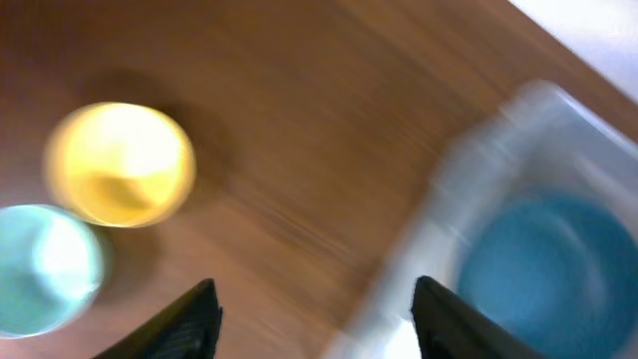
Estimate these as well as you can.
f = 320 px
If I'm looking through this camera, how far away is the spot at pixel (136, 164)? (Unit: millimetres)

~353 millimetres

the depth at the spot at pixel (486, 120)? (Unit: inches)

~16.4 inches

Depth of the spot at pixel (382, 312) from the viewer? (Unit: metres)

~0.382 metres

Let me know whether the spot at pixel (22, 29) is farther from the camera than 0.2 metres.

Yep

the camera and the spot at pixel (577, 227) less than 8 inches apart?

Nope

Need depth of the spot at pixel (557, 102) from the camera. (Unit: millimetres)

~432 millimetres

